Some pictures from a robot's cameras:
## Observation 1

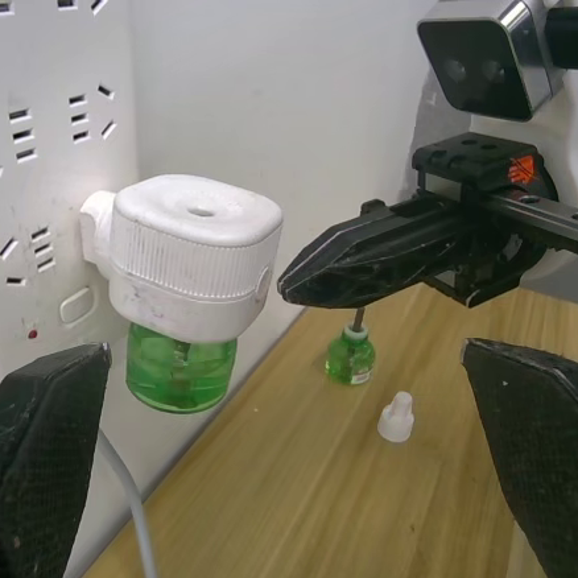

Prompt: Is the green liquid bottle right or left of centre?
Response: left

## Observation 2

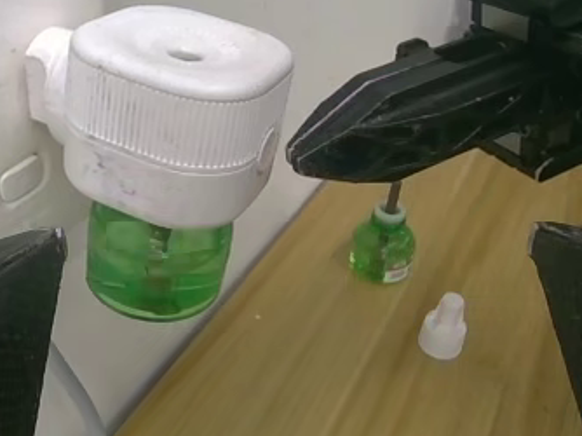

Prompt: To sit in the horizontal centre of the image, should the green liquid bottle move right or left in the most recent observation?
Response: right

